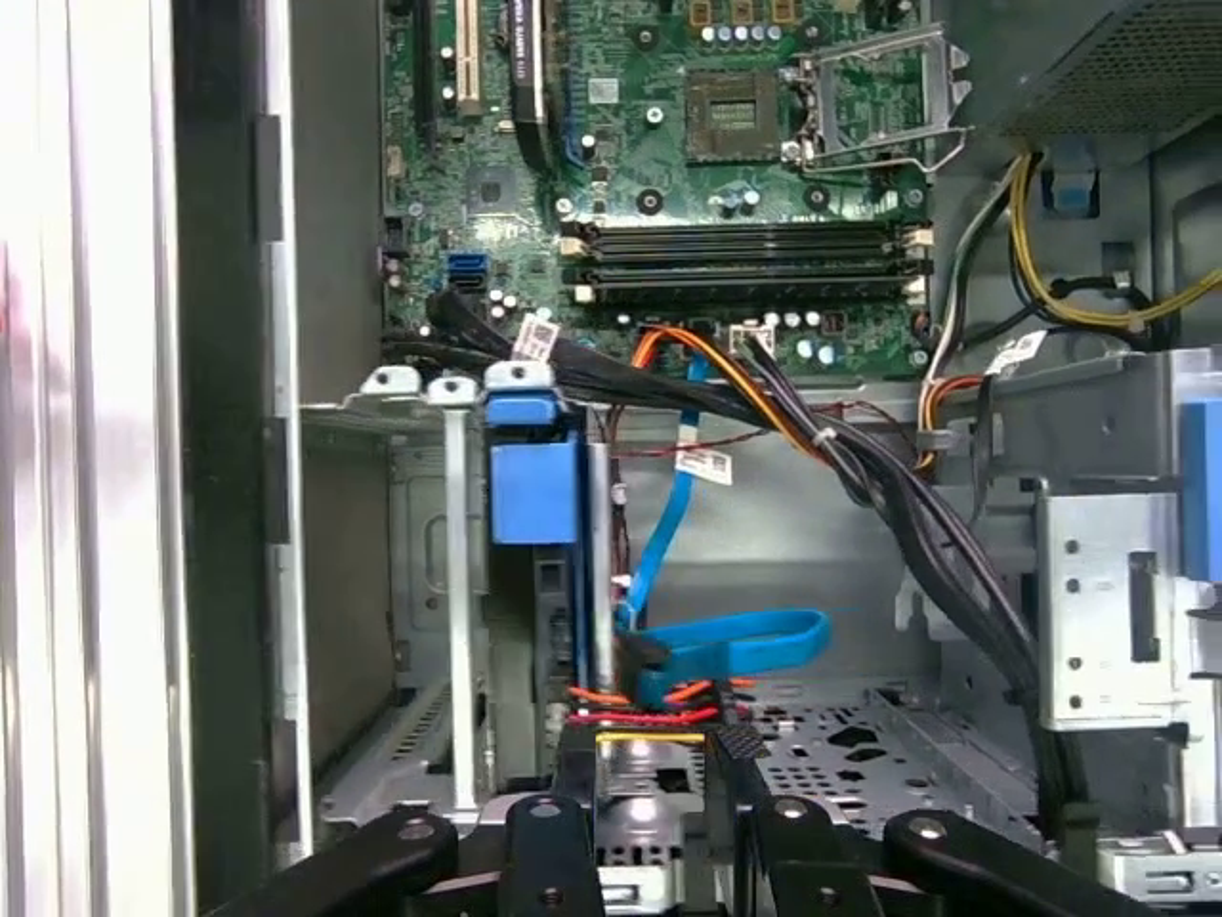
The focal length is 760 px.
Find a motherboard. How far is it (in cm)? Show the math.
Location: (613, 167)
Endpoints: (385, 185), (929, 189)
Size in pixels = √((929 − 385)² + (189 − 185)²) = 544 px
True size ≈ 24.5 cm
Depth = focal length × true size ÷ size in pixels = 760 × 24.5 ÷ 544 = 34.2 cm
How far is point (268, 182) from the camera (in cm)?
18.9
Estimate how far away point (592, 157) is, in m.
0.340
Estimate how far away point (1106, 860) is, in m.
0.190
